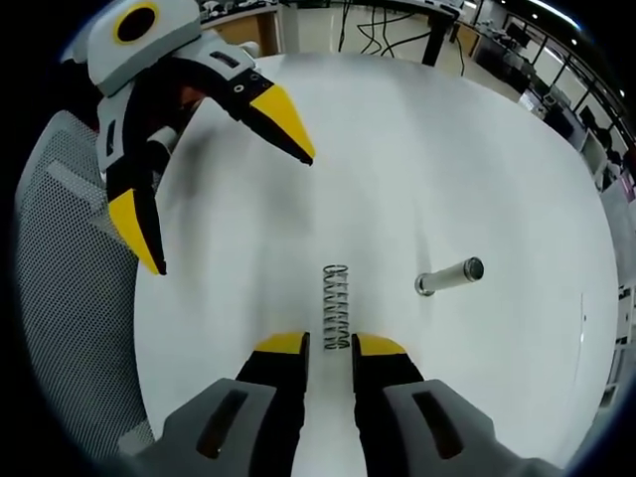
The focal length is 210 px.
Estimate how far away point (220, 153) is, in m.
0.174
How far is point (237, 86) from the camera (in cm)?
8.6
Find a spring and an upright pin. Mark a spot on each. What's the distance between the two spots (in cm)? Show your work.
Spring: pixel (337, 303), depth: about 13.1 cm
Upright pin: pixel (449, 275), depth: about 9.6 cm
Gap in the image plane: about 6.2 cm
Depth gap = 13.1 - 9.6 = 3.5 cm
Straight-line distance = sqrt(gap in the image plane^2 + depth gap^2) = sqrt(6.2^2 + 3.5^2) = 7.1 cm
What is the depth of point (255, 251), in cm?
14.3
